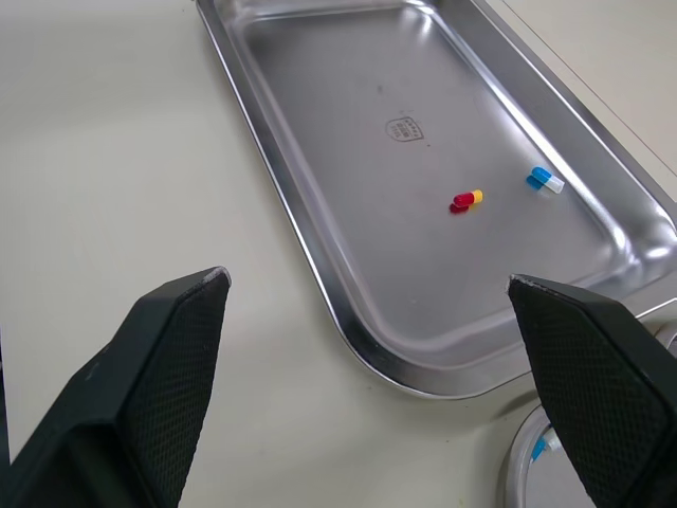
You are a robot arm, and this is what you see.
From the viewpoint of this photo, pixel (79, 177) is 8.2in away.
From the viewpoint of this photo, pixel (382, 407) is 6.8in away.
From the viewpoint of this photo, pixel (362, 282) is 7.9in away.
